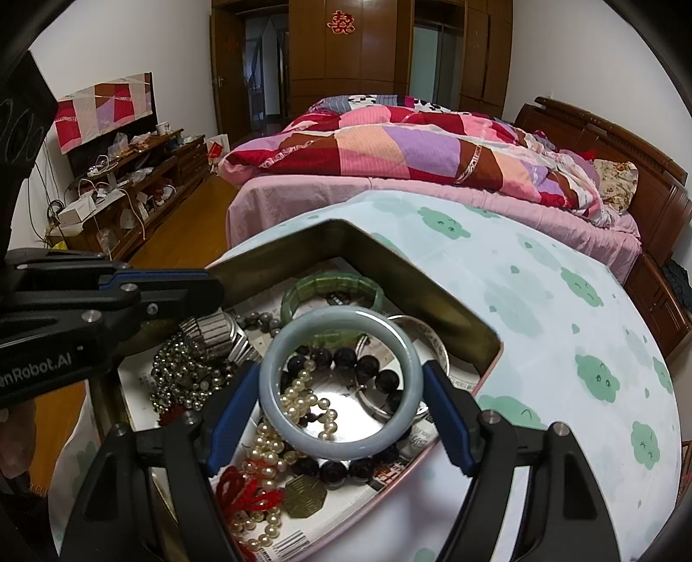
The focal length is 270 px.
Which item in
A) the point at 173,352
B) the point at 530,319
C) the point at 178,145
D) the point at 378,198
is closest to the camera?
the point at 173,352

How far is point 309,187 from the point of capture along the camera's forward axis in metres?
0.704

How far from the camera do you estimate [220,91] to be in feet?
7.232

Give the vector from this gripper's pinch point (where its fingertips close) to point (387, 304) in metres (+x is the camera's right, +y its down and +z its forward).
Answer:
(0.034, -0.030, 0.058)

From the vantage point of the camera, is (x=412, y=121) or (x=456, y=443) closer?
(x=456, y=443)

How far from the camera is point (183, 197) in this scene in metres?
1.640

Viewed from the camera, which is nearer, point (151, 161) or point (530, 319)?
point (530, 319)

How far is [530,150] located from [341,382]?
4.540 ft

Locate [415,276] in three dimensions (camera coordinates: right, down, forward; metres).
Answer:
(0.048, -0.011, 0.160)

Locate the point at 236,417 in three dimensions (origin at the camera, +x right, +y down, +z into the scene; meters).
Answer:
(-0.036, 0.044, 0.082)

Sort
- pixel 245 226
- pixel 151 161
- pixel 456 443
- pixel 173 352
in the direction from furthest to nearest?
1. pixel 151 161
2. pixel 245 226
3. pixel 173 352
4. pixel 456 443

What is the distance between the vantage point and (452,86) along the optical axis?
2.177 m

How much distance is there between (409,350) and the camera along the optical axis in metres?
0.111

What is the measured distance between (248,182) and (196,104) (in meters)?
2.282

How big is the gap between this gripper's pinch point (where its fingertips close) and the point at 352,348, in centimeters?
3.2

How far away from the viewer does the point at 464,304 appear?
0.453 ft

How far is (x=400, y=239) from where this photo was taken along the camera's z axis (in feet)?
0.818

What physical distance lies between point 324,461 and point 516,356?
6.07 inches

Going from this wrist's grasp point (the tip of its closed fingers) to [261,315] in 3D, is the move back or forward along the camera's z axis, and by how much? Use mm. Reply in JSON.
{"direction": "forward", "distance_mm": 44}

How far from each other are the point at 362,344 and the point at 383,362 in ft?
0.058

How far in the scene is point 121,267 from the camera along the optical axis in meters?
0.097

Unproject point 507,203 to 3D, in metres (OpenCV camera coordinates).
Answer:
(0.558, -0.302, 0.707)

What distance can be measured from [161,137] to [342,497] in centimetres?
199.3

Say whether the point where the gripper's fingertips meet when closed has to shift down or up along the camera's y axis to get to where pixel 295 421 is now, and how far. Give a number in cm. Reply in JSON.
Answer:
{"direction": "down", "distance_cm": 2.6}

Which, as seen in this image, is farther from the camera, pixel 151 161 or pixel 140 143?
pixel 151 161

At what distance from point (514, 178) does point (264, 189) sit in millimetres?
842

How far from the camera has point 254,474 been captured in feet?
0.303
